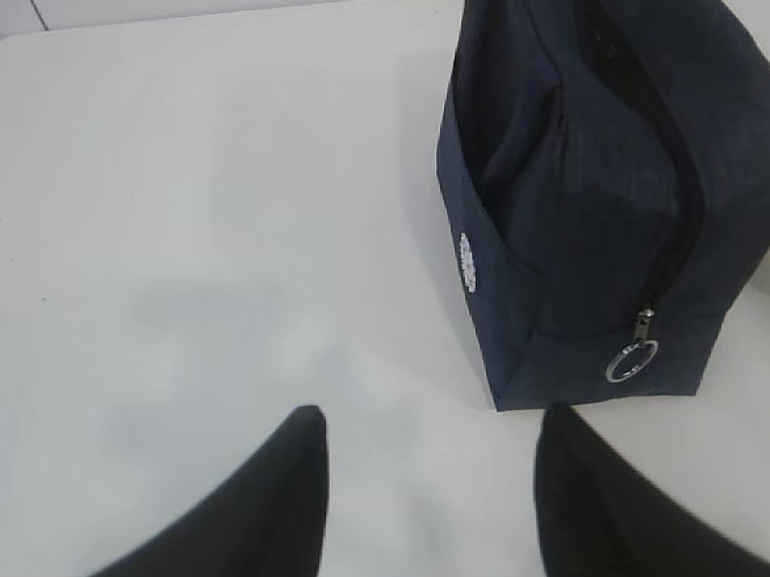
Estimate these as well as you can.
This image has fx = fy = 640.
Measure how far the bag at (603,183) is from the gripper's fingertips. Report lengths in centimeters. Roughly is fine. Reply in plain English.
Answer:
roughly 16 cm
